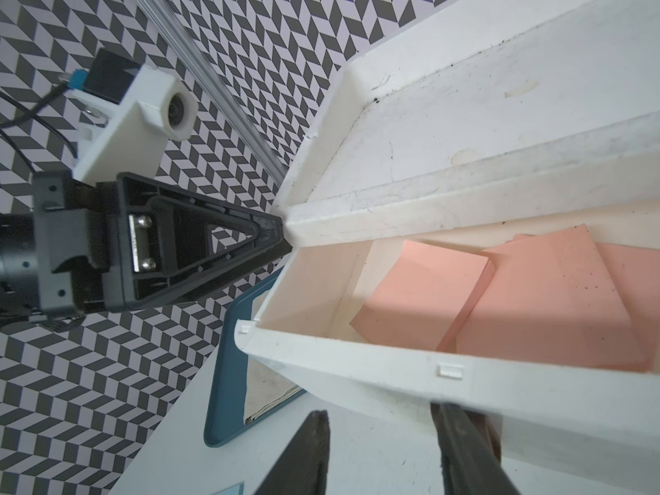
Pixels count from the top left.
In camera coordinates, point (61,449) has a depth of 50.5 centimeters.
Point (480,398) appears at a camera distance of 7.0 centimeters.
Point (600,279) and point (90,161) sit about 26.4 centimeters from each other.
Along the camera's viewing axis, point (600,279) is 10.9 centimeters out.
